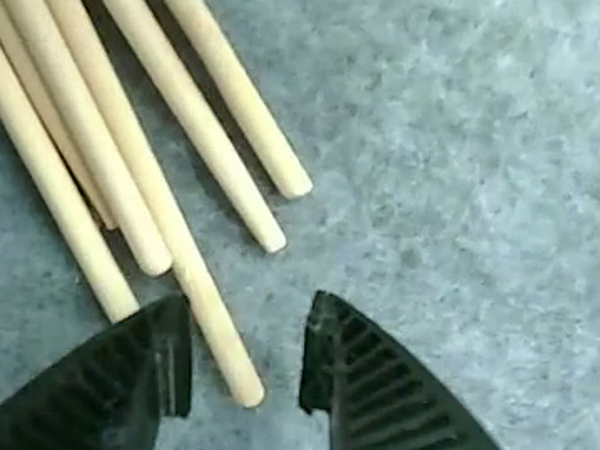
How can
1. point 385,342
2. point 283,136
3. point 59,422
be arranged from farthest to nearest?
point 283,136 → point 385,342 → point 59,422

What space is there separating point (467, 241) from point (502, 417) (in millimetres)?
37

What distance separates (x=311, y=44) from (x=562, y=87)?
0.161 feet

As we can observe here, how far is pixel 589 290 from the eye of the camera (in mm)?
155

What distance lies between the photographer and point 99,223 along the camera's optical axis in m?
0.131

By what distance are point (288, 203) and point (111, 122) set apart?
0.117ft

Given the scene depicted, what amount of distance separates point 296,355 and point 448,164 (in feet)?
0.152

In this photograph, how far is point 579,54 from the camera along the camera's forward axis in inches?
5.75

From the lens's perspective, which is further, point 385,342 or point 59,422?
point 385,342

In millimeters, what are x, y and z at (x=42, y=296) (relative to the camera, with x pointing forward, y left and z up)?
(133, 46, -13)

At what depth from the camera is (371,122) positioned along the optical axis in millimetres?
140

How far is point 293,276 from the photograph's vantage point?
0.142 meters

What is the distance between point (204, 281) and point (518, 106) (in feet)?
0.222

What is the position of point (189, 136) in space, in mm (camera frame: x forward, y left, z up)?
(132, 20, 16)

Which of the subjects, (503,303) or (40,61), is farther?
(503,303)

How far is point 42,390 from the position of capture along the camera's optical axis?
3.92 inches

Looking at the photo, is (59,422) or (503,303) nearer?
(59,422)

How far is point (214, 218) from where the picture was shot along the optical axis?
0.137 metres

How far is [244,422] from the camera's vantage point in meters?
0.146

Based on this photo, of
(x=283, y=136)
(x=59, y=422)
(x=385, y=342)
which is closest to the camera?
(x=59, y=422)

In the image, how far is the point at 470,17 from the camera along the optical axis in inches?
5.53

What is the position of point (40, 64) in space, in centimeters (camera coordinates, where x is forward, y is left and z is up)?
(12.2, 4.3, 2.7)

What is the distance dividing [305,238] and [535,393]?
0.057m
